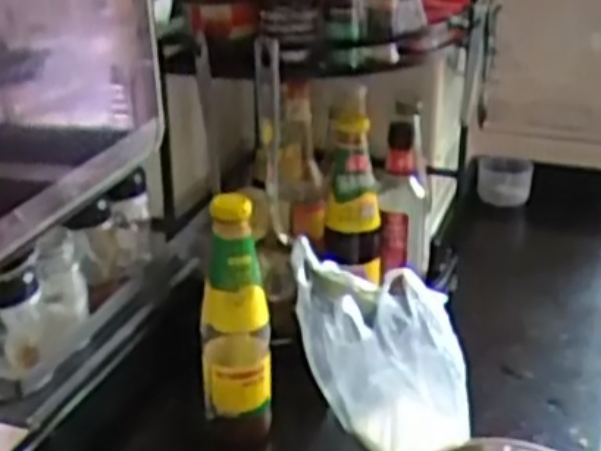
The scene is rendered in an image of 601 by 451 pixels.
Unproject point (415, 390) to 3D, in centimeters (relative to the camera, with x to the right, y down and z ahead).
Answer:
(11.5, 16.5, 93.8)

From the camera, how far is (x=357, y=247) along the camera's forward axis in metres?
1.177

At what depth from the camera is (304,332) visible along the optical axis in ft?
3.527

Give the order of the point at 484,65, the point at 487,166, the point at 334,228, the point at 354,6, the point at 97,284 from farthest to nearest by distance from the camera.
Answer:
1. the point at 487,166
2. the point at 484,65
3. the point at 334,228
4. the point at 354,6
5. the point at 97,284

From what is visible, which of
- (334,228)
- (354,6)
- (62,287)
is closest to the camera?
(62,287)

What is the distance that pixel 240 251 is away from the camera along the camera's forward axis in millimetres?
938

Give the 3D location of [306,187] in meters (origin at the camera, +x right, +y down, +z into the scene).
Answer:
(0.008, -0.052, 1.282)

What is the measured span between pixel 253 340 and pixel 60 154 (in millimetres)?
1314

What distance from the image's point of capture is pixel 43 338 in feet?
2.643

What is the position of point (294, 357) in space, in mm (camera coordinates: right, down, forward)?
(-7, 155, 1103)

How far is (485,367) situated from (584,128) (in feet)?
2.432

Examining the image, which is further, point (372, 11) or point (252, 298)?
point (372, 11)

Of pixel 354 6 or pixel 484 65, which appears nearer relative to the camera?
pixel 354 6

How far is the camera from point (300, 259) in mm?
1027

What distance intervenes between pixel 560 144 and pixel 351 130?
71.9cm

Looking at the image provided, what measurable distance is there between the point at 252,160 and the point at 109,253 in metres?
0.418

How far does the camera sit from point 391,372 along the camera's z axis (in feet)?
3.103

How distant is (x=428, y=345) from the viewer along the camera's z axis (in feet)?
2.953

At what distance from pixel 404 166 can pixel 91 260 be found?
1.546 feet

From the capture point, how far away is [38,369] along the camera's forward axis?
80.9cm

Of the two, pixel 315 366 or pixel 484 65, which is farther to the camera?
pixel 484 65

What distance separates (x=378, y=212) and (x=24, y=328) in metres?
0.507

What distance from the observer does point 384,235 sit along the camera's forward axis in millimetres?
1189
